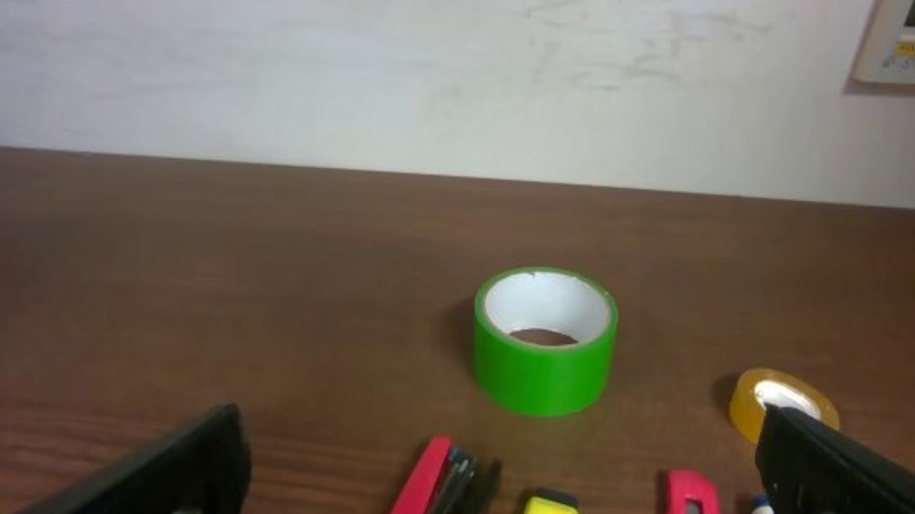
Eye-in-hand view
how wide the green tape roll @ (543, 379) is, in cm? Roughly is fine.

around 8 cm

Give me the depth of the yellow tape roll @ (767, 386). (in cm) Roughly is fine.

around 33 cm

